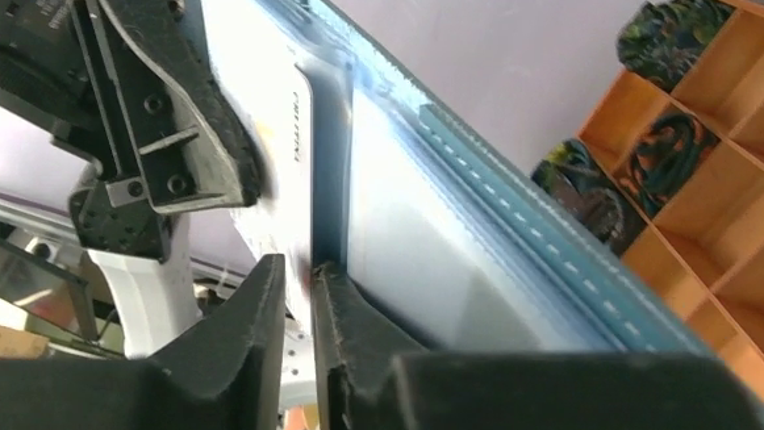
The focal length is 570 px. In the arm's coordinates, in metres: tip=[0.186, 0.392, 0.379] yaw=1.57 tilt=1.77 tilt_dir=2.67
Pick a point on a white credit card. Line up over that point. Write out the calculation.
White credit card: pixel (263, 100)
Going straight down, the gripper lands at: (302, 270)
Offset right in the picture ≈ 0.038 m (measured parallel to the ground, though from here the point appears left of the landing spot)
Offset up in the picture ≈ -0.003 m
Picture right, in the arm's axes = (cos(yaw), sin(yaw)) = (cos(1.57), sin(1.57)) = (0.001, 1.000)
Picture up, in the arm's axes = (-sin(yaw), cos(yaw)) = (-1.000, 0.001)
Move = offset right × picture right + offset up × picture up = 0.038 × (0.001, 1.000) + (-0.003) × (-1.000, 0.001) = (0.003, 0.038) m
Goal = tip + move = (0.186, 0.392) + (0.003, 0.038) = (0.189, 0.430) m
Distance to move = √(0.003² + 0.038²) = 0.038 m
Lined up before the move (within 0.02 m)? 0.038 ≥ 0.02, so no
